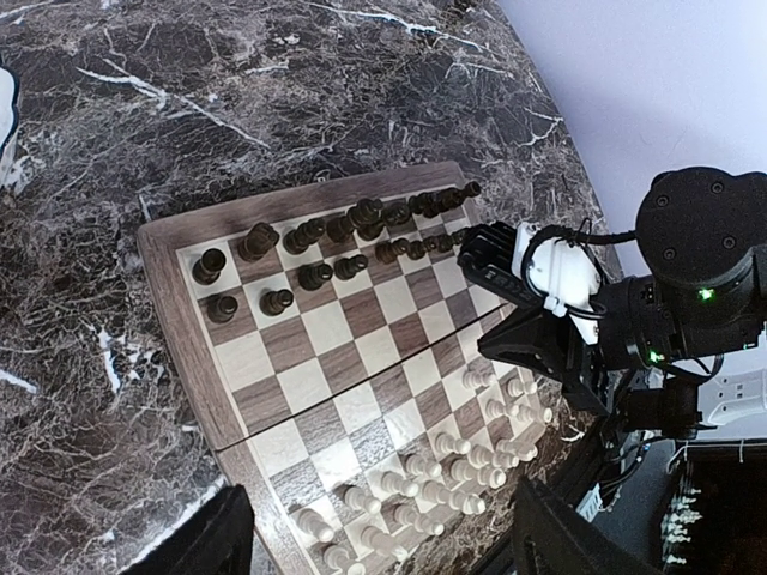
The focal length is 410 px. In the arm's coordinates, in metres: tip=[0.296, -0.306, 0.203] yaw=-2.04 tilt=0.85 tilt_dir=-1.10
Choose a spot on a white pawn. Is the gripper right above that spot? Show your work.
White pawn: pixel (357, 500)
Spot straight below the gripper: (229, 435)
Gap right in the image: about 0.082 m
Gap up in the image: about -0.047 m
Image right, in the arm's axes = (cos(yaw), sin(yaw)) = (cos(-2.04), sin(-2.04)) = (-0.452, -0.892)
Image up, in the arm's axes = (-sin(yaw), cos(yaw)) = (0.892, -0.452)
Move = gap right * image right + gap up * image up = 0.082 * (-0.452, -0.892) + (-0.047) * (0.892, -0.452) = (-0.079, -0.052) m
Goal = tip + move = (0.296, -0.306) + (-0.079, -0.052) = (0.217, -0.358) m
Distance to move = sqrt((-0.079)^2 + (-0.052)^2) = 0.095 m
Lined up (within 0.02 m)? 0.095 >= 0.02, so no
